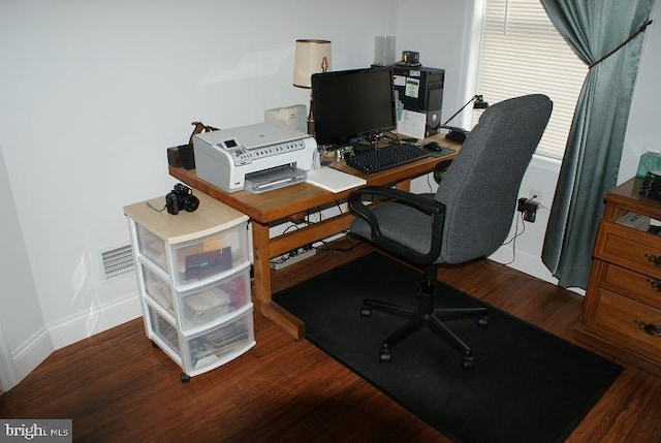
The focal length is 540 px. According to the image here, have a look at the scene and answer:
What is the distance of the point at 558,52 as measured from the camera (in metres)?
2.82

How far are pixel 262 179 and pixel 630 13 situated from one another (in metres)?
1.81

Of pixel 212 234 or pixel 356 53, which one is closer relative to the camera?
pixel 212 234

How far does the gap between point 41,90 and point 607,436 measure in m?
2.62

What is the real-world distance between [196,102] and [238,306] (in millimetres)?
1031

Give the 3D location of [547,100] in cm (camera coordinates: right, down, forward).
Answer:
(84, -47, 208)

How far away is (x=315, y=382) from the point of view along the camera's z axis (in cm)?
233

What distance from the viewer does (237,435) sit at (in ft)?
6.75

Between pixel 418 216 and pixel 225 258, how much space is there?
875 millimetres

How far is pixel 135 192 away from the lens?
2.59 metres

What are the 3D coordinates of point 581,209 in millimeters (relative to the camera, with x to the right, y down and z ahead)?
(1297, -64, 2771)

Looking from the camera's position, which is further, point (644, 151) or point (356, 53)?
point (356, 53)

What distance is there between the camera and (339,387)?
7.56ft

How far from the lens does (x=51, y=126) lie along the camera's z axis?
7.35 feet

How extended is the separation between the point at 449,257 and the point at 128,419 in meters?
1.44

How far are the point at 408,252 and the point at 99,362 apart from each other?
1.48 m

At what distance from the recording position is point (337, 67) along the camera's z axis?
323 centimetres

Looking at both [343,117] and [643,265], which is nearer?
[643,265]

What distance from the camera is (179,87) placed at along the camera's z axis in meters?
2.57

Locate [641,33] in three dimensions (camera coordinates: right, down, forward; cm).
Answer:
(140, -85, 242)

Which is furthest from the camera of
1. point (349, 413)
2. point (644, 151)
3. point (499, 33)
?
point (499, 33)

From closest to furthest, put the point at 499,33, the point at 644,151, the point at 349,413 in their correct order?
the point at 349,413 → the point at 644,151 → the point at 499,33

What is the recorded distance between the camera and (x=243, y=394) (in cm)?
226
